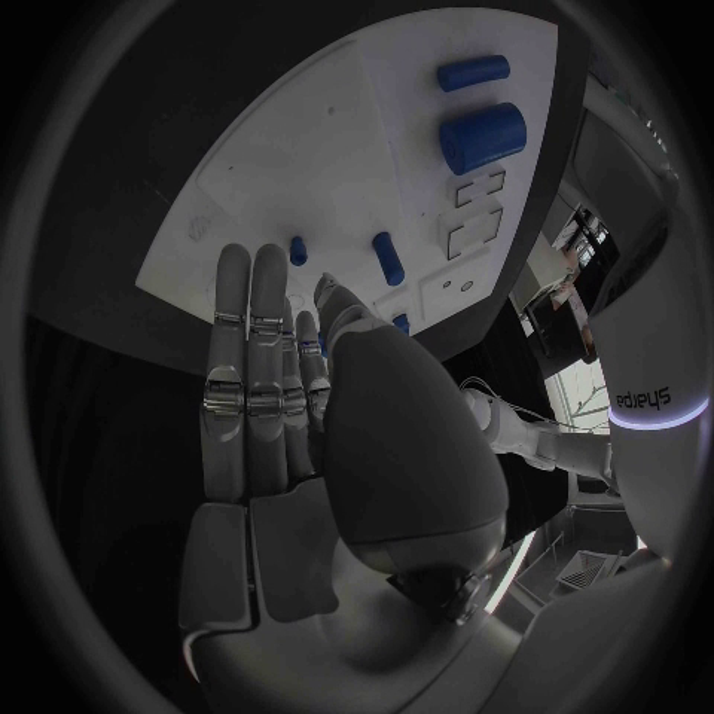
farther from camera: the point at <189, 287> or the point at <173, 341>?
the point at <173, 341>
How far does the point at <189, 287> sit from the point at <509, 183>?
12.9 in
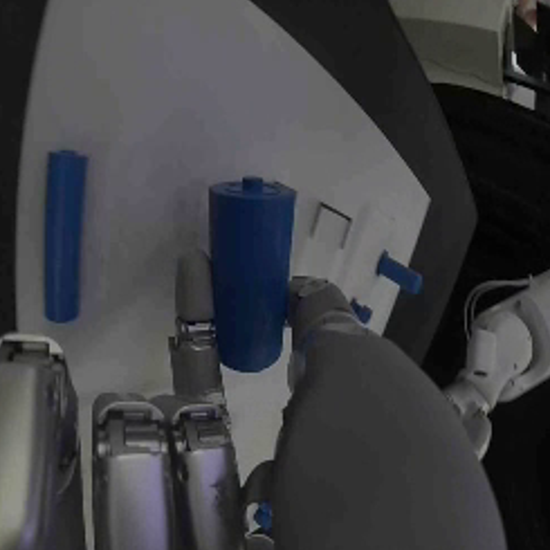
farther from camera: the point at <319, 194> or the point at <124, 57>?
the point at <319, 194>
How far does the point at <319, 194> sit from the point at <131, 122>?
4.9 in
